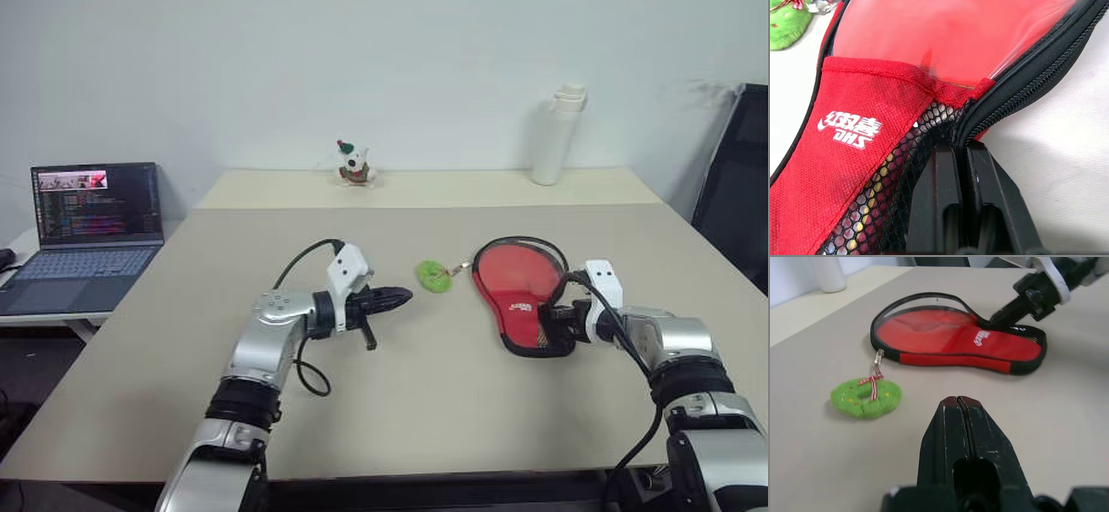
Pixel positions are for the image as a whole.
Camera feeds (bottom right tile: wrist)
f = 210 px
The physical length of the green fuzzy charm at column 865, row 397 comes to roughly 7.8 centimetres.
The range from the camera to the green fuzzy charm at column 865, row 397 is 23.1 centimetres.
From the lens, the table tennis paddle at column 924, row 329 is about 33.0 centimetres away.
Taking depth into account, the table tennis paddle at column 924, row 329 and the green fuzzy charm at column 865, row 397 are 15.4 centimetres apart.
